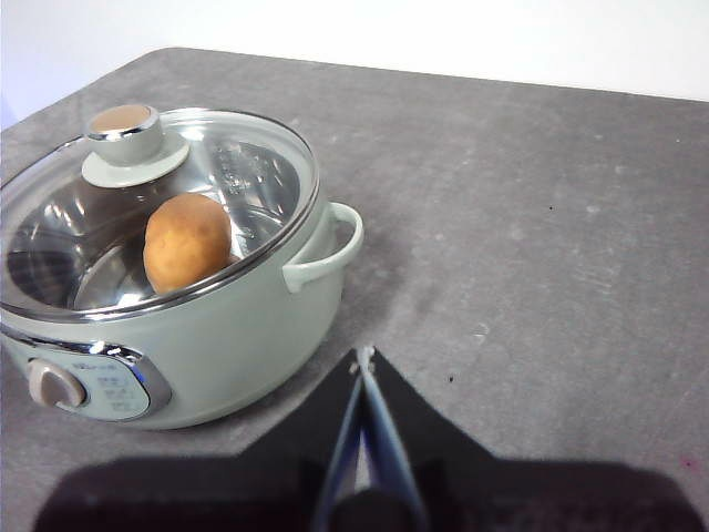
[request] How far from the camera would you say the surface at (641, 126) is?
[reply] 24.1 inches
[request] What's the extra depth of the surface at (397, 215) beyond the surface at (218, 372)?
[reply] 8.4 inches
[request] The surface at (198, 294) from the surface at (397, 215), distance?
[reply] 11.4 inches
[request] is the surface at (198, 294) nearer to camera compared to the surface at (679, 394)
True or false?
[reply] true
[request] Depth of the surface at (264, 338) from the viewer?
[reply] 12.8 inches
